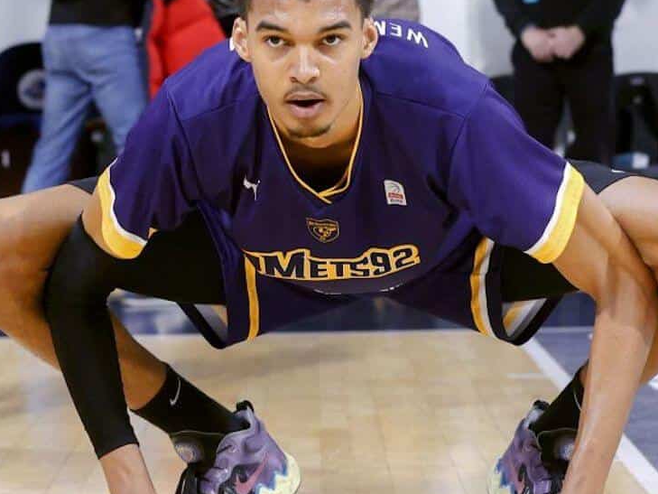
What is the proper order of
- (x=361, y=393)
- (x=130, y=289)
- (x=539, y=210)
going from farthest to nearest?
(x=361, y=393), (x=130, y=289), (x=539, y=210)

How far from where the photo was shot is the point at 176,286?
259 inches

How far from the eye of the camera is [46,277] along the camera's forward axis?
6.35 meters

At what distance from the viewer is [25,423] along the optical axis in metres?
9.34

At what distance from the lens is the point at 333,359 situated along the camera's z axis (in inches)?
446

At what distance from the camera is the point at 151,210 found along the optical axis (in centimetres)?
574

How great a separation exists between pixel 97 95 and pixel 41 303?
8192 millimetres

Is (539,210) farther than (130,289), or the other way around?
(130,289)

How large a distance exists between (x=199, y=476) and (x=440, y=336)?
18.3 ft

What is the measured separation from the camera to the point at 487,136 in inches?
215

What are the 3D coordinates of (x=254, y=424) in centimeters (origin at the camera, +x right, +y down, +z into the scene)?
(-15, 36, 685)

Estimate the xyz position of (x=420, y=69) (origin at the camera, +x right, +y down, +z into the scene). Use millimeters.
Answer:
(154, -298, 5701)

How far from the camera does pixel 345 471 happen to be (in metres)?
8.02

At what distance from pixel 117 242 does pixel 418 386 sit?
4451mm

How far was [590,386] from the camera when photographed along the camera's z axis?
19.1 ft

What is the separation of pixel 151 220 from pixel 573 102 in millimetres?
9799

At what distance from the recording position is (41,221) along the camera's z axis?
248 inches

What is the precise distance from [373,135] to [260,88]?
0.27 m

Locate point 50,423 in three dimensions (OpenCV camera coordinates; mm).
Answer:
(-764, 484, 9296)

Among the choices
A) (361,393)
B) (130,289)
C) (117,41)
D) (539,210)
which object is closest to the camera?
(539,210)

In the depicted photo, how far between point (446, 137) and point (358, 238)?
47 cm

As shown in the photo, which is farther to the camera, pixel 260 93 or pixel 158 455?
pixel 158 455

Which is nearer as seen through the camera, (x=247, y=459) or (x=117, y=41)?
(x=247, y=459)
